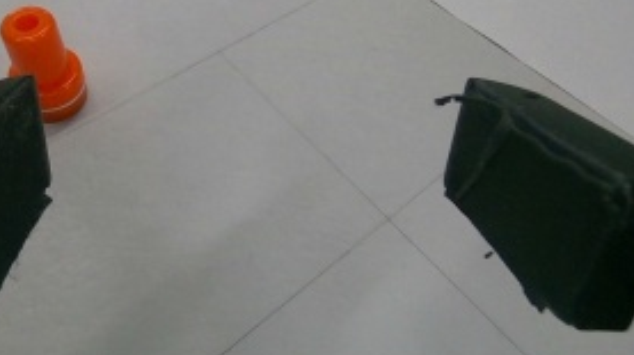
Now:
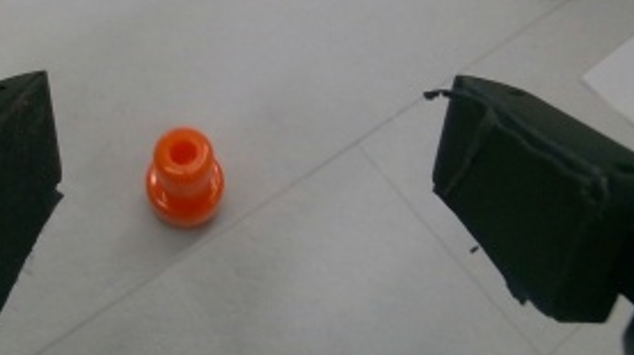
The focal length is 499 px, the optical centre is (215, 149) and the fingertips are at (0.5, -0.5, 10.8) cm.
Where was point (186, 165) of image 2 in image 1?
[29, 31]
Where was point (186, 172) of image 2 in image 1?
[30, 37]
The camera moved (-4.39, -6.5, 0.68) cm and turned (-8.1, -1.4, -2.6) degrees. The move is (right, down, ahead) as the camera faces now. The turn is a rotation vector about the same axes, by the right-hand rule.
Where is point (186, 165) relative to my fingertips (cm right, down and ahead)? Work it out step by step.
In image 1: (29, 31)
Lens distortion: small
Without the rotation = (29, 31) rotated by (8.1, 1.4, 2.6) degrees = (42, -54)
Disparity in y = -54 − 165 = -219 px
Pixels from centre = -54 − 149 = -203 px
Depth = (focal length × move down − pixels from centre × move ahead) / disparity = (499 × (-6.5) − (-203) × 0.68) / (-219) = (-3243.5 − (-138.04)) / (-219) = -3105.46 / (-219) = 14.2 cm
Right of the camera = (x − centre x) × depth / focal length = (186 − 215) × 14.2 / 499 = -0.8 cm
Down from the camera = (y − centre y) × depth / focal length = (165 − 149) × 14.2 / 499 = 0.5 cm
From the fingertips = (right, down, depth) − fingertips = (-0.8, 0.5, 14.2) − (0.5, -0.5, 10.8) = (-1.3, 1.0, 3.4) cm
Between the fingers? no
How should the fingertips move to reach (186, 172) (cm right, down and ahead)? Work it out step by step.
In image 1: (30, 37)
Lens distortion: small
Without the rotation = (30, 37) rotated by (8.1, 1.4, 2.6) degrees = (43, -47)
Disparity in y = -47 − 172 = -219 px
Pixels from centre = -47 − 149 = -196 px
Depth = (focal length × move down − pixels from centre × move ahead) / disparity = (499 × (-6.5) − (-196) × 0.68) / (-219) = (-3243.5 − (-133.28)) / (-219) = -3110.22 / (-219) = 14.2 cm
Right of the camera = (x − centre x) × depth / focal length = (186 − 215) × 14.2 / 499 = -0.8 cm
Down from the camera = (y − centre y) × depth / focal length = (172 − 149) × 14.2 / 499 = 0.7 cm
From the fingertips = (right, down, depth) − fingertips = (-0.8, 0.7, 14.2) − (0.5, -0.5, 10.8) = (-1.3, 1.2, 3.4) cm
Between the fingers? no
